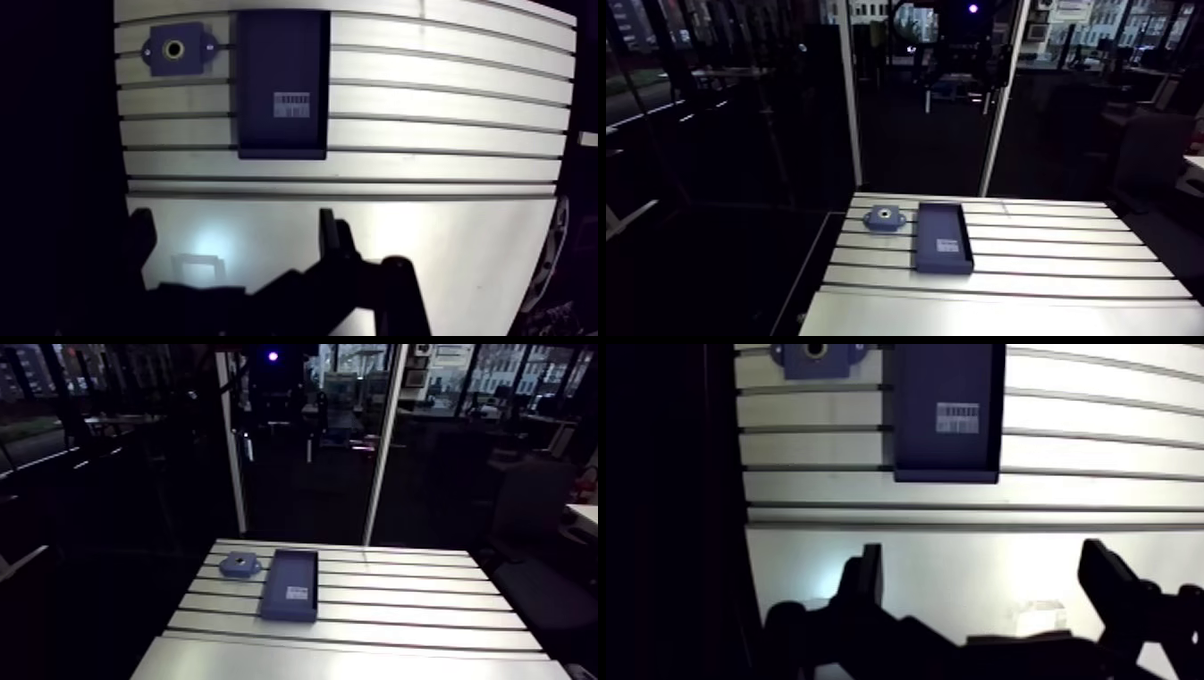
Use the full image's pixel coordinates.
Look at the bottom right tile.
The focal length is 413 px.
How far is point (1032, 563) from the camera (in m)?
0.546
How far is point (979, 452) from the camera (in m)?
0.496
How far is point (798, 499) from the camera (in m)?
0.523
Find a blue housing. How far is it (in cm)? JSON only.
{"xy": [815, 347], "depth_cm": 43.9}
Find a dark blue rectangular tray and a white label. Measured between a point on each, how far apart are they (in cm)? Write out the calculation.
Dark blue rectangular tray: at (948, 364), depth ≈ 46.1 cm
White label: at (958, 416), depth ≈ 48.1 cm
Gap in the image plane ≈ 5.9 cm
Depth gap = 48.1 − 46.1 = 2.0 cm
Straight-line distance = √(gap in the image plane² + depth gap²) = √(5.9² + 2.0²) = 6.2 cm
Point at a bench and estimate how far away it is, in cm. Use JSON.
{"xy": [1123, 416], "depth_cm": 48.5}
